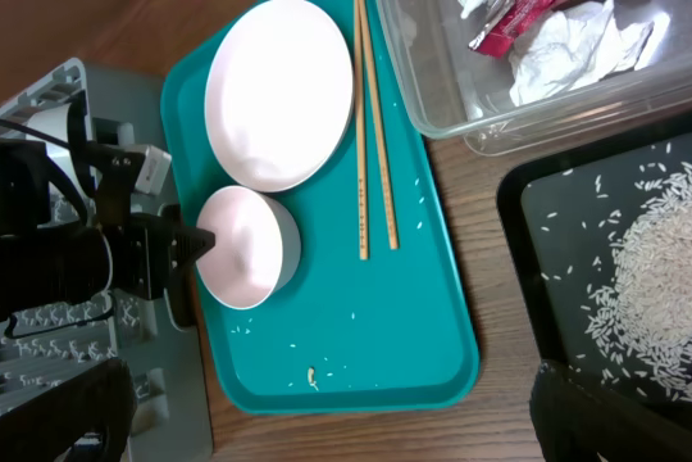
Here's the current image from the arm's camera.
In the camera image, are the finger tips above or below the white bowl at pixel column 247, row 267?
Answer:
Below
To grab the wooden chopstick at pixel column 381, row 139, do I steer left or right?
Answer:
Right
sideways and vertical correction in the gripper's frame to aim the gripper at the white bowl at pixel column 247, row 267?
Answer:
3.6 inches to the left; 6.1 inches down
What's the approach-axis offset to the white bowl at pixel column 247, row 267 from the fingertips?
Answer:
Approx. 12.7 inches
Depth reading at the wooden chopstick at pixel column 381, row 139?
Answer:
Approx. 14.5 inches
